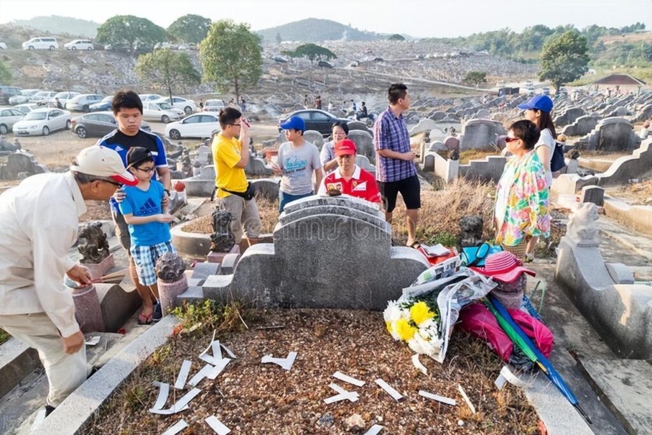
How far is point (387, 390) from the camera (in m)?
2.704
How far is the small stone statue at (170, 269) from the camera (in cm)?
354.5
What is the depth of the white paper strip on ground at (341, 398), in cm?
264.1
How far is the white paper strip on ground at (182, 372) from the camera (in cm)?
289.5
